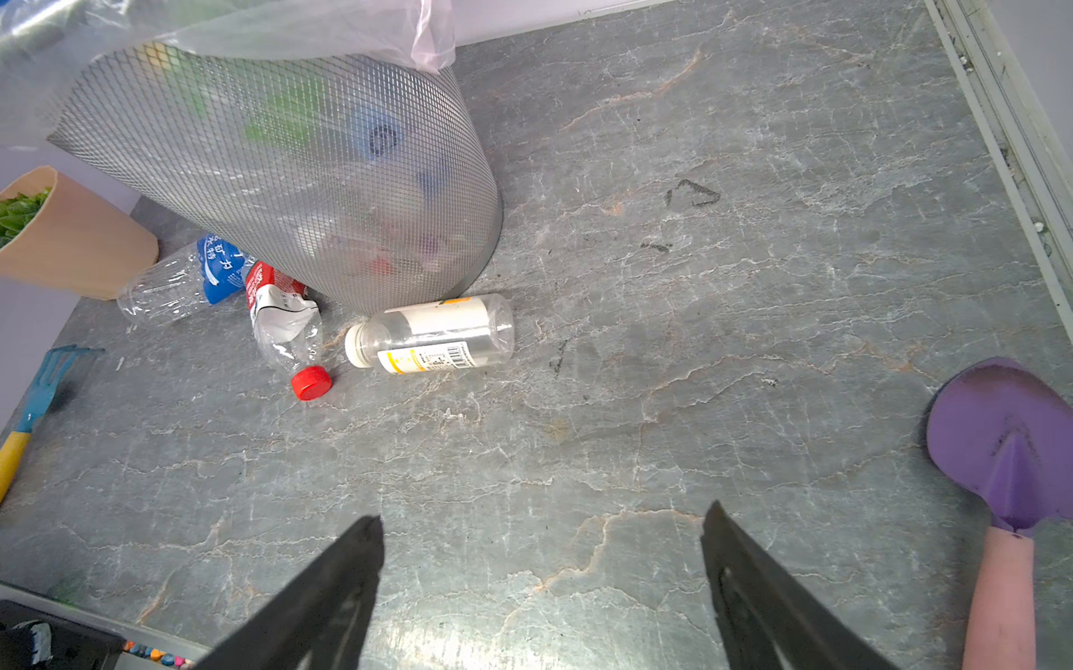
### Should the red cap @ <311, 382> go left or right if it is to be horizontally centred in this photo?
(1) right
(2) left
1

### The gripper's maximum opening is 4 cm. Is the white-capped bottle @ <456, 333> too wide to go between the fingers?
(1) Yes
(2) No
1

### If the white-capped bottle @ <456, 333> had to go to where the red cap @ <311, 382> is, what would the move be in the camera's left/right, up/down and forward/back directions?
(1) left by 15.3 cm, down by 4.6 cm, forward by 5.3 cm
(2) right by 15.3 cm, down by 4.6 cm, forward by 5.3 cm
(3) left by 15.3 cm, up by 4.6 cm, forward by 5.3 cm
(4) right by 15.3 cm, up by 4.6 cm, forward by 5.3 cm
1

